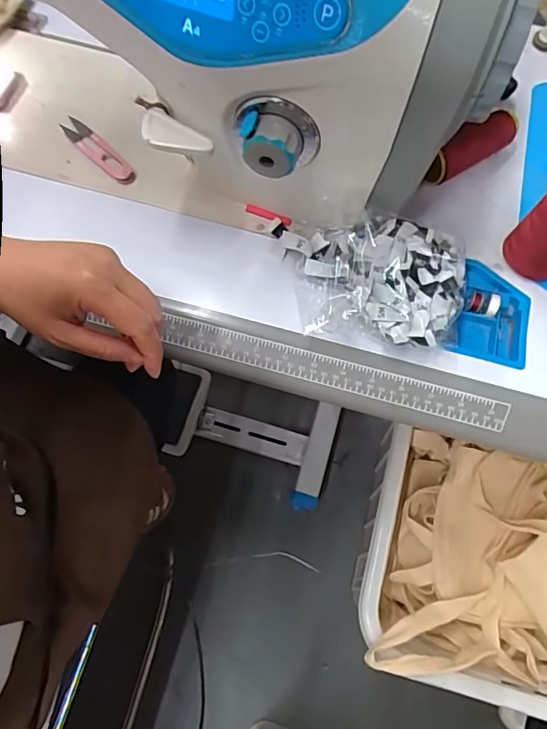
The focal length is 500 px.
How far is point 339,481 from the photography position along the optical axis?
3.551ft

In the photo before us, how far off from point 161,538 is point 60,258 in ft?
2.686

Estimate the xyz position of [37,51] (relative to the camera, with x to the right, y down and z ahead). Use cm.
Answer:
(-24.9, -32.9, 52.4)

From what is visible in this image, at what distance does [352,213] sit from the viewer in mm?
422

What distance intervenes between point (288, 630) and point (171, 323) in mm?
781

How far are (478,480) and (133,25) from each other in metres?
0.710

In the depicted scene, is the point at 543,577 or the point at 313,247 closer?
the point at 313,247

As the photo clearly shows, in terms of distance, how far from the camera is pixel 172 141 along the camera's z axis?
375 mm

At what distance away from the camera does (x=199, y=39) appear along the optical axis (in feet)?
1.039

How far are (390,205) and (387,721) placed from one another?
0.941m

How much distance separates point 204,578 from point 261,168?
85.9 cm

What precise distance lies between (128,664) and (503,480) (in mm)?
754

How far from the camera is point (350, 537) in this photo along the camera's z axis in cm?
102.0

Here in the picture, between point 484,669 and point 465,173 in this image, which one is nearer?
point 465,173

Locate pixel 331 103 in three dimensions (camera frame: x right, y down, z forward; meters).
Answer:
(0.040, -0.178, 0.341)

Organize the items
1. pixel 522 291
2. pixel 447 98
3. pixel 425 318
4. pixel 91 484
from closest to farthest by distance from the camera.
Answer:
pixel 447 98
pixel 425 318
pixel 522 291
pixel 91 484

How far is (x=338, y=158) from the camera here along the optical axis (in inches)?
15.08

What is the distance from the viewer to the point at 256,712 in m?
0.902

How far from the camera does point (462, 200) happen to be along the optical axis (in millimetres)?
490

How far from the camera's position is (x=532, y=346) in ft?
1.442

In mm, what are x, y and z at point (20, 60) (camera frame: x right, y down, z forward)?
(-263, -316, 519)

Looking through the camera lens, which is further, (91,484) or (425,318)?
(91,484)

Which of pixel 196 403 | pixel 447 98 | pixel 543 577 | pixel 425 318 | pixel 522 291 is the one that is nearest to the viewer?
pixel 447 98
